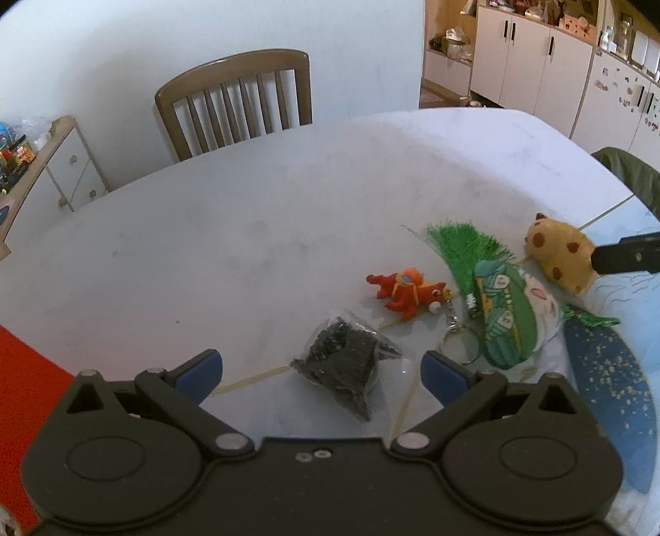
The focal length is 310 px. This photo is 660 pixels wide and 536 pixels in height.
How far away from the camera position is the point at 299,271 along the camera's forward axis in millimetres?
230

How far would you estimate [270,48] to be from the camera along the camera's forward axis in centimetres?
75.5

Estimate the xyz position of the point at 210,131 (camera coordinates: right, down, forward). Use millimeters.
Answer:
(-349, -460, 818)

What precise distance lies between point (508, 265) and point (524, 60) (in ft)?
7.343

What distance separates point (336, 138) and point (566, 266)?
0.939 ft

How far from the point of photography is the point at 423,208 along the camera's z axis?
0.871ft

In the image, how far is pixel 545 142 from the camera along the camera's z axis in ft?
1.162

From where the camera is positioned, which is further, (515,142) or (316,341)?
(515,142)

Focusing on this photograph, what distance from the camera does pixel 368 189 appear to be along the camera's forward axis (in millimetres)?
284

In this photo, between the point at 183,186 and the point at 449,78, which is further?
the point at 449,78

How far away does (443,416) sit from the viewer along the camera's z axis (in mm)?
68

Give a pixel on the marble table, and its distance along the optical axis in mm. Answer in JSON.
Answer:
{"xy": [206, 248], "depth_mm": 252}

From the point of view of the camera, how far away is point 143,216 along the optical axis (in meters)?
0.288

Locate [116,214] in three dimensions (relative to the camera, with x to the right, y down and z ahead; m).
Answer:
(-0.247, -0.079, 0.298)

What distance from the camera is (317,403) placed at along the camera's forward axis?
0.562 ft

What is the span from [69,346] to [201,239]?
0.534 feet

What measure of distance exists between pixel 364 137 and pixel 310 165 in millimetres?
88
